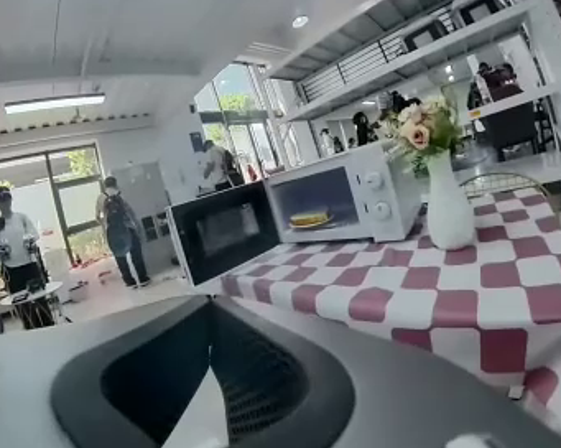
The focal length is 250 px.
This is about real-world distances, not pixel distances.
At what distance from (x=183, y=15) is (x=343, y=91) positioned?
72.82 inches

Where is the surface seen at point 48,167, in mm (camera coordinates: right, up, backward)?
(-3773, 815, -2871)

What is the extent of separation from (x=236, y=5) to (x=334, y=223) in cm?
264.1

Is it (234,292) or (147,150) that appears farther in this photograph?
(147,150)

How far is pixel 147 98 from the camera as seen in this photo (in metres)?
3.352

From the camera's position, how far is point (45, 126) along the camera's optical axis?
2666 millimetres

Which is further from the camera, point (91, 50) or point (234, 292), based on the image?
point (91, 50)

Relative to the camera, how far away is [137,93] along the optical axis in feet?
10.020

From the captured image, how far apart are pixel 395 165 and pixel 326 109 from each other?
5.401ft

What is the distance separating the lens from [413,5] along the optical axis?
1.309 meters

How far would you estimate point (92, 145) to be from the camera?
3.395 m

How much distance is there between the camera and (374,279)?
51.6 centimetres

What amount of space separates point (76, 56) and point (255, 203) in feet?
9.033

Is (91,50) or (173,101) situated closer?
(91,50)

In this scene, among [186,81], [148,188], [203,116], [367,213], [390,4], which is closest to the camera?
[367,213]

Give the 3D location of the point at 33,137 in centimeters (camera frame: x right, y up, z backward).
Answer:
(-388.8, 126.6, -254.6)

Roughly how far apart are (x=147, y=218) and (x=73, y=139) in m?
1.962

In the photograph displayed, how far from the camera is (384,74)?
1420mm

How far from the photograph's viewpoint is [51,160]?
9.562 feet

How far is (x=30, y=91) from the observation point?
1.762 meters

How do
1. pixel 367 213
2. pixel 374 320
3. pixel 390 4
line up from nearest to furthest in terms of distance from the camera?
1. pixel 374 320
2. pixel 367 213
3. pixel 390 4

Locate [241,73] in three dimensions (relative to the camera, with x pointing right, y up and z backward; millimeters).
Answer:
(-882, 3883, -5637)

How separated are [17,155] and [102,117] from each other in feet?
5.385
